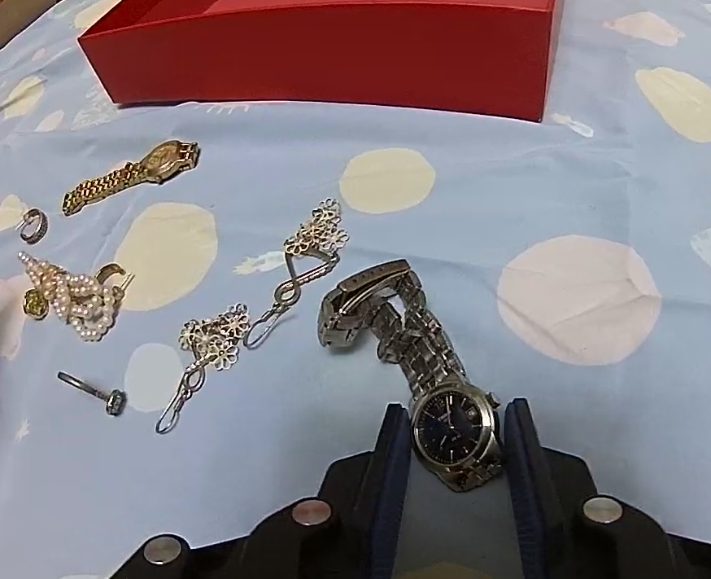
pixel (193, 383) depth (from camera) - 14.9 cm
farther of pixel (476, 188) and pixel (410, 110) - Pixel (410, 110)
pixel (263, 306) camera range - 15.8 cm
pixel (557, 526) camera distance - 6.8 cm
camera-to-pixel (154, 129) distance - 22.6 cm
